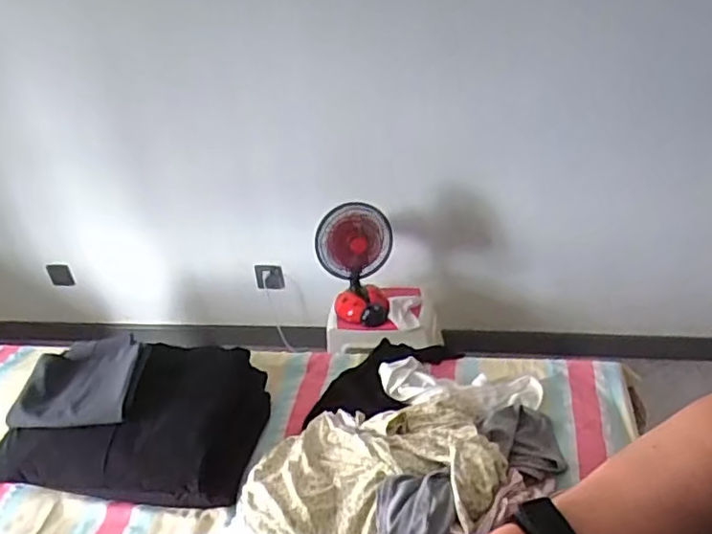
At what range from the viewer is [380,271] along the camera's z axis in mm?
1883

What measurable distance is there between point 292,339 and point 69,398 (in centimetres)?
133.4

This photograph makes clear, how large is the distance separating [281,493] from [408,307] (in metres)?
0.844

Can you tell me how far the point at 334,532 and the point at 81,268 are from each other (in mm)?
1633

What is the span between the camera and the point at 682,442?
1.223 ft

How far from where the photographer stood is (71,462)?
3.850 ft

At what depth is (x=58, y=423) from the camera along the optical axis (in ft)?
3.888

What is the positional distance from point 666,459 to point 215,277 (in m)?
2.234

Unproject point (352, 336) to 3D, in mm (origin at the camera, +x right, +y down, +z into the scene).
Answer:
(-10, 207, 1838)

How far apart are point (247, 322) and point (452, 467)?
4.723 feet

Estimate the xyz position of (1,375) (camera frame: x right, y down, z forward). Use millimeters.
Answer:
(-877, 269, 1525)

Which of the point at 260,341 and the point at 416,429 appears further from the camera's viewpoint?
the point at 260,341

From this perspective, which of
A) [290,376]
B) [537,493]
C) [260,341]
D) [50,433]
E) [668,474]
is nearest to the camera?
[668,474]

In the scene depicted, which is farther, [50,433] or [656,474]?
[50,433]

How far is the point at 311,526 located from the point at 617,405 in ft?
1.997

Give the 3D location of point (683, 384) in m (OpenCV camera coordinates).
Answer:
(0.629, 0.225, 1.183)

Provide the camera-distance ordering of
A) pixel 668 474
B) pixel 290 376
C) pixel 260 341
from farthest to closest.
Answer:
pixel 260 341
pixel 290 376
pixel 668 474

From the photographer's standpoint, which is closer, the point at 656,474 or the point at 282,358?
the point at 656,474

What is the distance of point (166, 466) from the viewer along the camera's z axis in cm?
119.1

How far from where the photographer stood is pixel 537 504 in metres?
0.355

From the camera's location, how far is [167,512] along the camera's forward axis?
1.140 meters

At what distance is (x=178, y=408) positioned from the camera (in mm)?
1255

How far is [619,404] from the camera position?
115.9 cm
